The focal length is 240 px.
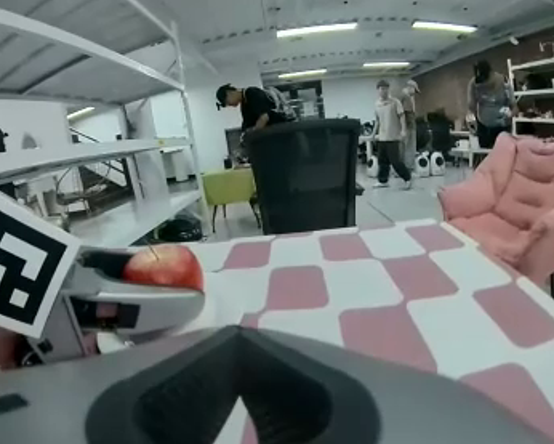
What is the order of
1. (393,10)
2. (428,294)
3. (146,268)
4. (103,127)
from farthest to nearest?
(103,127)
(393,10)
(428,294)
(146,268)

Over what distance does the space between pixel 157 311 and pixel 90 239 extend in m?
1.06

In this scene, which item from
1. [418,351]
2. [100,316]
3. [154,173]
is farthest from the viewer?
[154,173]

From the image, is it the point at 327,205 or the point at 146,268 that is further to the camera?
the point at 327,205

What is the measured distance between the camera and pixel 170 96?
411.3cm

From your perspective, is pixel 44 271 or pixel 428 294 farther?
pixel 428 294

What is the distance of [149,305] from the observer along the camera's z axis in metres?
0.16

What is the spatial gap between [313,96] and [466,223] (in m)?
4.55

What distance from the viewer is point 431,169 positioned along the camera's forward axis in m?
4.01

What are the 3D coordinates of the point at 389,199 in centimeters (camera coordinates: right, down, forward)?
(147.2, -28.1, 304.3)

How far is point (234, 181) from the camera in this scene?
7.896 ft

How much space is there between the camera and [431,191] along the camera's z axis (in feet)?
10.32

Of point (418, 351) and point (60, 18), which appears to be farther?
point (60, 18)

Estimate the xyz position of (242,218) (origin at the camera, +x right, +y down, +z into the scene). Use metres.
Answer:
(-0.431, -0.038, 3.009)

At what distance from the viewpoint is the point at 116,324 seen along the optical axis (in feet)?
0.47

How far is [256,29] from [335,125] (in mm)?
3724

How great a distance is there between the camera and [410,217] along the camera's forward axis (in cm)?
240.0

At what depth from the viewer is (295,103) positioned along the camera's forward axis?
479.3 cm

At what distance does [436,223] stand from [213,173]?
2.28 m

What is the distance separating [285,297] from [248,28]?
4.39m

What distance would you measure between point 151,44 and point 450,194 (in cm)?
223.9

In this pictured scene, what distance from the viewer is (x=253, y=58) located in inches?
165.95

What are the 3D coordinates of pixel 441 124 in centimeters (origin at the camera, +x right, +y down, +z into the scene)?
(352.0, -201.1, 449.3)
